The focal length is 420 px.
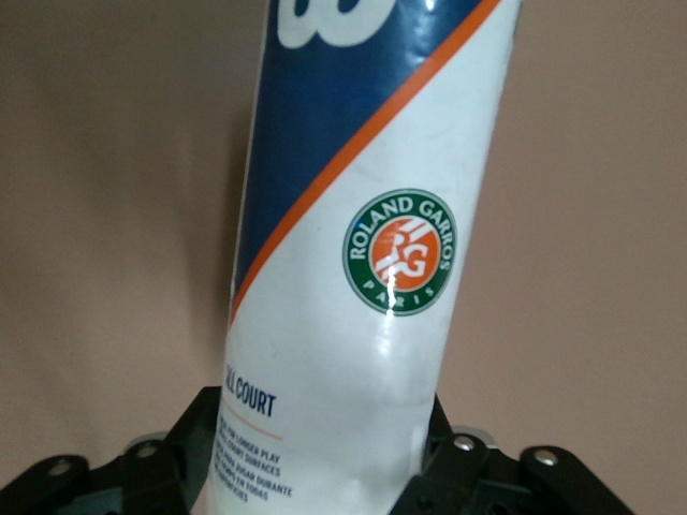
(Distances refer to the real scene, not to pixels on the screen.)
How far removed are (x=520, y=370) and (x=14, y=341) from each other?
0.997ft

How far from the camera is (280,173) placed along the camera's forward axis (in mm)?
109

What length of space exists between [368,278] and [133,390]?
0.190m

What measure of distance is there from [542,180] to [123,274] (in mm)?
259

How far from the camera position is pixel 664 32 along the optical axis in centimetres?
27.0

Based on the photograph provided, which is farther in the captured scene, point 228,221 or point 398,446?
point 228,221

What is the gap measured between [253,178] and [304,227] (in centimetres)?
2.3

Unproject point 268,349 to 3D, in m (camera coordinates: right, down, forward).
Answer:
(-0.021, 0.025, 0.115)

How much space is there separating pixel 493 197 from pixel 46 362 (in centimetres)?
27.5

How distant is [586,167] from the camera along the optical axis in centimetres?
27.3

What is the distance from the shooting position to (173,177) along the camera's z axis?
8.77 inches

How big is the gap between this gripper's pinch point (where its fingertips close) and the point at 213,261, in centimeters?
11.1

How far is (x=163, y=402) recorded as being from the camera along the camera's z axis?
237mm

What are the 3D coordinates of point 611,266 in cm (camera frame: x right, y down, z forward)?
(18.6, 0.5, 28.9)

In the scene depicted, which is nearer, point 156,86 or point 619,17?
point 156,86

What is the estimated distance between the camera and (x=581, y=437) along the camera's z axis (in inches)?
11.90

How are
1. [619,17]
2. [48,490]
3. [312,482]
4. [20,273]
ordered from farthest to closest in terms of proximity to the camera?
[619,17], [20,273], [312,482], [48,490]

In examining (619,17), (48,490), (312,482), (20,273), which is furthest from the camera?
(619,17)

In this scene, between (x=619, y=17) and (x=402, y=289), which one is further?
(x=619, y=17)

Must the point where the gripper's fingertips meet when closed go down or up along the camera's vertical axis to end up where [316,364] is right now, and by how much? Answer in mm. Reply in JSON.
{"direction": "up", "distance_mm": 31}

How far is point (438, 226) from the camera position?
0.363ft

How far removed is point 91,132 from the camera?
0.211 meters

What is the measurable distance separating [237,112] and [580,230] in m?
0.232

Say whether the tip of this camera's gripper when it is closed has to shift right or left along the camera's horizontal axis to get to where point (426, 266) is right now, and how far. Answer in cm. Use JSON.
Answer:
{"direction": "right", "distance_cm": 3.3}

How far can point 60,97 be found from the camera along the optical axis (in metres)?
0.207

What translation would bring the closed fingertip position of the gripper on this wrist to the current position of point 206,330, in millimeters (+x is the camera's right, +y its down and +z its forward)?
(-69, -19, 74)

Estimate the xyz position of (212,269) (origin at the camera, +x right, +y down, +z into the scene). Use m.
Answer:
(-0.075, 0.006, 0.233)
